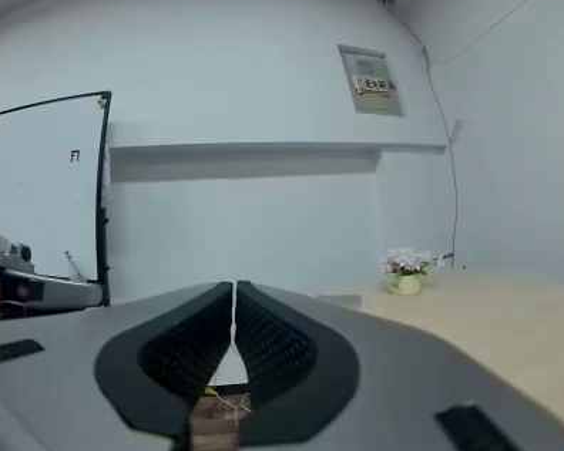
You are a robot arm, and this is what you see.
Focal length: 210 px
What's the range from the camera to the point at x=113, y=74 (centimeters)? 80.9 centimeters
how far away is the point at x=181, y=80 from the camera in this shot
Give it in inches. 36.6 inches
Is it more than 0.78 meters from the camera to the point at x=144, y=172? yes
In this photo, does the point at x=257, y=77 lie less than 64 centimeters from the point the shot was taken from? no
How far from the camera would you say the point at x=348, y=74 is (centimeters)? 127.5 centimeters
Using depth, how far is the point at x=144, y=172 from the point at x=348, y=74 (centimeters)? 149.8 centimeters
